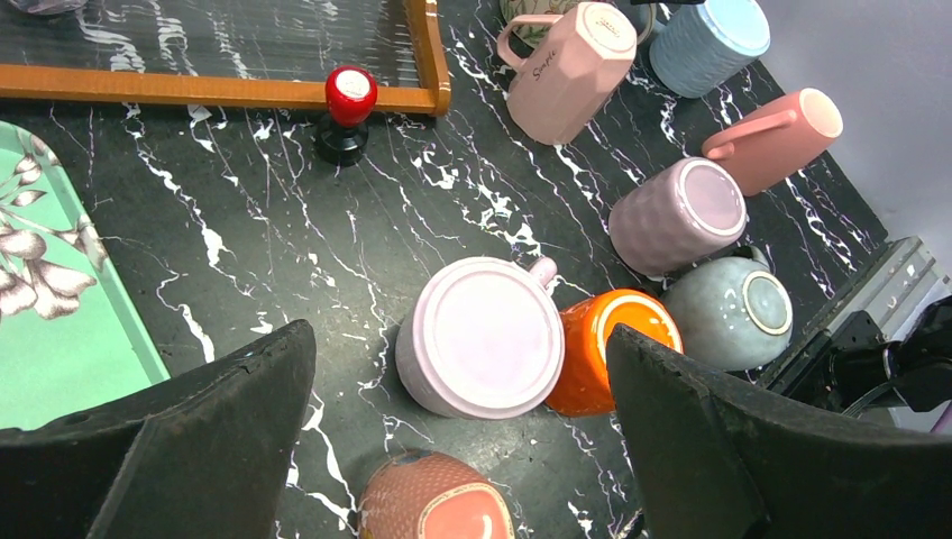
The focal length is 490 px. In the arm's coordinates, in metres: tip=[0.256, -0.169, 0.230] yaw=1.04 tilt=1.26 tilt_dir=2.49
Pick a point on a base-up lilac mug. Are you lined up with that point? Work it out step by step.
Base-up lilac mug: at (481, 339)
Going straight down, the gripper lands at: (353, 403)
Gap right in the image ≈ 0.062 m
Gap up in the image ≈ 0.032 m
Image right, in the arm's axes = (cos(yaw), sin(yaw)) = (cos(1.04), sin(1.04)) = (0.506, 0.862)
Image up, in the arm's axes = (-sin(yaw), cos(yaw)) = (-0.862, 0.506)
Move = gap right * image right + gap up * image up = 0.062 * (0.506, 0.862) + 0.032 * (-0.862, 0.506) = (0.004, 0.070) m
New position = tip + move = (0.256, -0.169) + (0.004, 0.070) = (0.260, -0.099) m
Length of the move = sqrt(0.004^2 + 0.070^2) = 0.070 m
Lined up (within 0.02 m)? 0.070 >= 0.02, so no
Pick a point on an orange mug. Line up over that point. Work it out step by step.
Orange mug: at (579, 398)
Going straight down, the gripper lands at: (353, 403)
Gap right in the image ≈ 0.155 m
Gap up in the image ≈ 0.005 m
Image right, in the arm's axes = (cos(yaw), sin(yaw)) = (cos(1.04), sin(1.04)) = (0.506, 0.862)
Image up, in the arm's axes = (-sin(yaw), cos(yaw)) = (-0.862, 0.506)
Move = gap right * image right + gap up * image up = 0.155 * (0.506, 0.862) + 0.005 * (-0.862, 0.506) = (0.074, 0.136) m
New position = tip + move = (0.256, -0.169) + (0.074, 0.136) = (0.330, -0.033) m
Length of the move = sqrt(0.074^2 + 0.136^2) = 0.155 m
Lined up to begin with (within 0.02 m)? 0.155 >= 0.02, so no
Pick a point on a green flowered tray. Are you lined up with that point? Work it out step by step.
Green flowered tray: at (81, 359)
Going straight down, the gripper lands at: (353, 403)
Gap right in the image ≈ -0.163 m
Gap up in the image ≈ 0.018 m
Image right, in the arm's axes = (cos(yaw), sin(yaw)) = (cos(1.04), sin(1.04)) = (0.506, 0.862)
Image up, in the arm's axes = (-sin(yaw), cos(yaw)) = (-0.862, 0.506)
Move = gap right * image right + gap up * image up = -0.163 * (0.506, 0.862) + 0.018 * (-0.862, 0.506) = (-0.098, -0.131) m
New position = tip + move = (0.256, -0.169) + (-0.098, -0.131) = (0.158, -0.300) m
Length of the move = sqrt((-0.098)^2 + (-0.131)^2) = 0.164 m
Lined up (within 0.02 m)? 0.164 >= 0.02, so no
